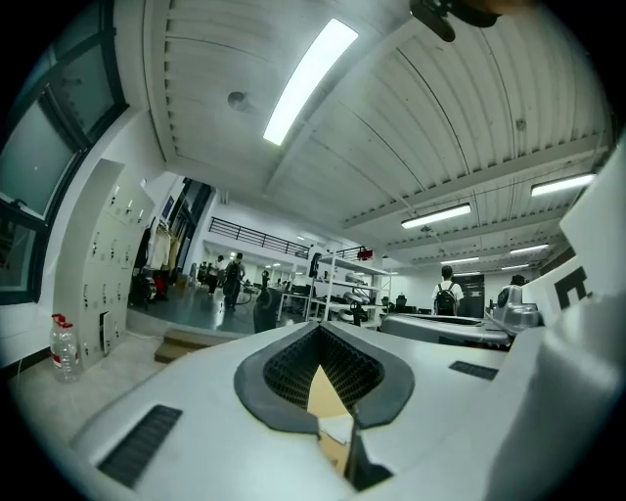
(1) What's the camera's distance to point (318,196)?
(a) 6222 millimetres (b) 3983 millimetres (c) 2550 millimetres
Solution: (c)
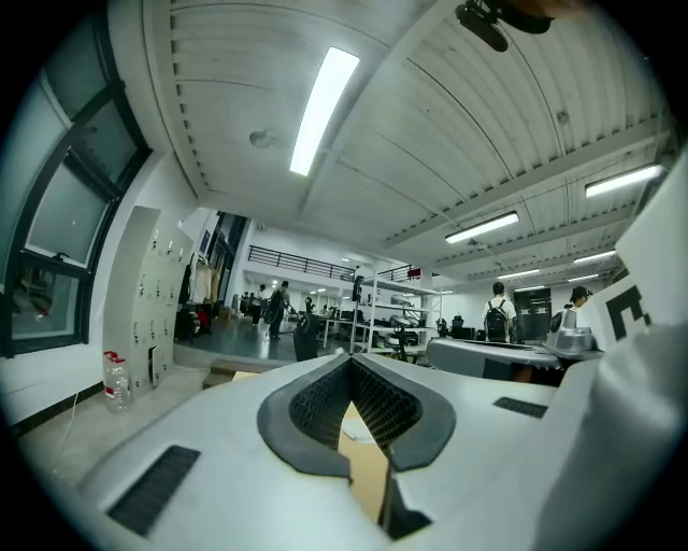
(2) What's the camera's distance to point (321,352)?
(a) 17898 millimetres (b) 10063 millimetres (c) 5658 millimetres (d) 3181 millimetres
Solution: (d)
